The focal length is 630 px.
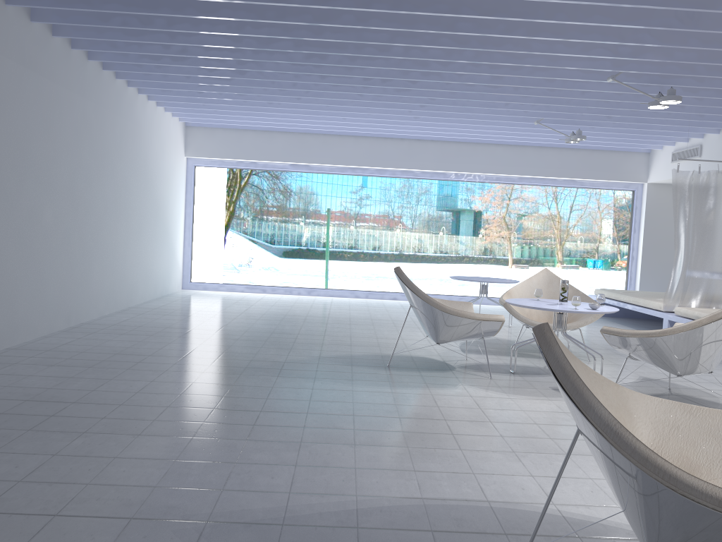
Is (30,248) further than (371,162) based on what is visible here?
No

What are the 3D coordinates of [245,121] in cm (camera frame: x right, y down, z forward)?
(-159, -206, 861)

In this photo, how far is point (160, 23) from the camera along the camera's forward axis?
4755 mm

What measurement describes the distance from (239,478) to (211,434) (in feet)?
1.81

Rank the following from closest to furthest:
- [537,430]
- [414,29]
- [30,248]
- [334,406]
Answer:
1. [537,430]
2. [334,406]
3. [414,29]
4. [30,248]

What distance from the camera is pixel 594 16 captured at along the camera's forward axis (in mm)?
4134

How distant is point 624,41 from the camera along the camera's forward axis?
4496 mm

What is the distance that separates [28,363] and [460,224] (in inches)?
325

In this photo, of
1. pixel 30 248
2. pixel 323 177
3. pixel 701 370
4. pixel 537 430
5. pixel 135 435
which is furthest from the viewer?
pixel 323 177

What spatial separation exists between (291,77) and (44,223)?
266 centimetres

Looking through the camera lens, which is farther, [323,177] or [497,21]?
[323,177]

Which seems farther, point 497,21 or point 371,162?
point 371,162

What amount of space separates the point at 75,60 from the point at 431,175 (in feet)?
17.8

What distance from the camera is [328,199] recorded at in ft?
36.7

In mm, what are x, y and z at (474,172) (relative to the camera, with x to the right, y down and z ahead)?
(1709, -1485, 9443)

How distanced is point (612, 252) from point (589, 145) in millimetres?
2993

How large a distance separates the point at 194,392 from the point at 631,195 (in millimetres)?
9840

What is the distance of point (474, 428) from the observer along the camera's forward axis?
10.8 ft

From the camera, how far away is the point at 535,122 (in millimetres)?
7468

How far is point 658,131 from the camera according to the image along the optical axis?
8038mm

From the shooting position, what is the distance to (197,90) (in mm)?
6849

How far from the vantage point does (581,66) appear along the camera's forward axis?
17.0 feet

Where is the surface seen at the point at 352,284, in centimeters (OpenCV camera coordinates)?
(-16, 24, 1128)
